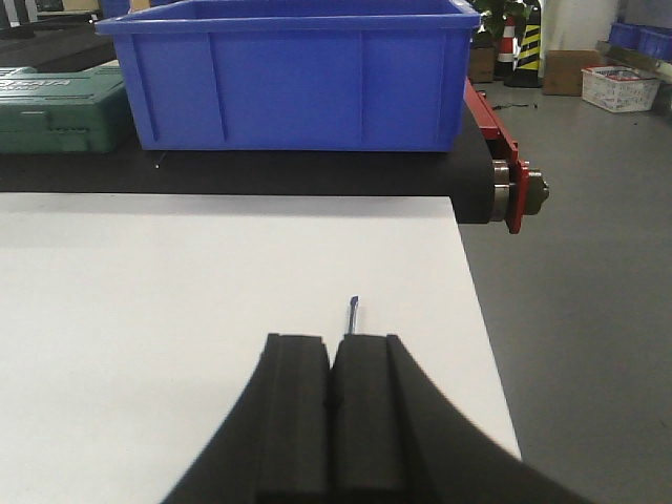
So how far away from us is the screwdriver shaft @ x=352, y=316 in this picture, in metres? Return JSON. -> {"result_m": 0.453}
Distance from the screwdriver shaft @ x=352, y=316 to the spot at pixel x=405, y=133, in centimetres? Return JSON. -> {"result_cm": 32.9}
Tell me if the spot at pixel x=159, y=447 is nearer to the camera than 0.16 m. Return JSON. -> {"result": false}
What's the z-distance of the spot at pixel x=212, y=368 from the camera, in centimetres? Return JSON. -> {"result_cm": 40.8}
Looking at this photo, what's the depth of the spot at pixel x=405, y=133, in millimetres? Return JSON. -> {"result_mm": 696}
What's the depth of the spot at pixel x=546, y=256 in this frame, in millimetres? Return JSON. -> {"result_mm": 1916}
